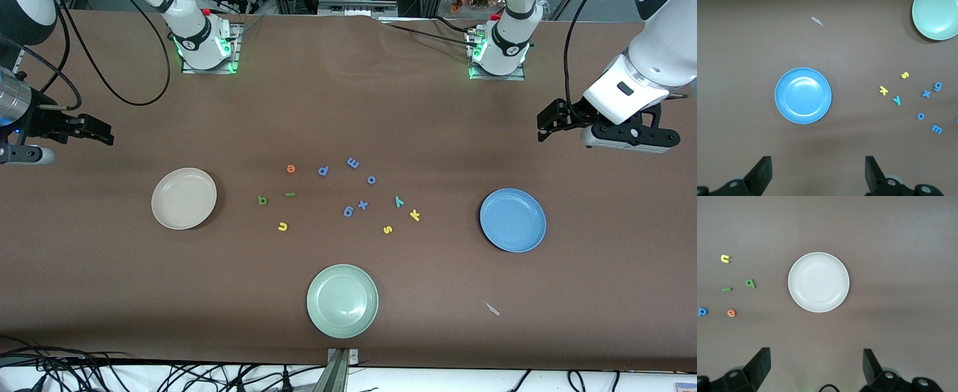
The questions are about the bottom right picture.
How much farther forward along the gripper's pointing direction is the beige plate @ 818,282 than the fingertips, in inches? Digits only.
14.9
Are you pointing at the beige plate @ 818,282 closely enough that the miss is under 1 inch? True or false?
False.
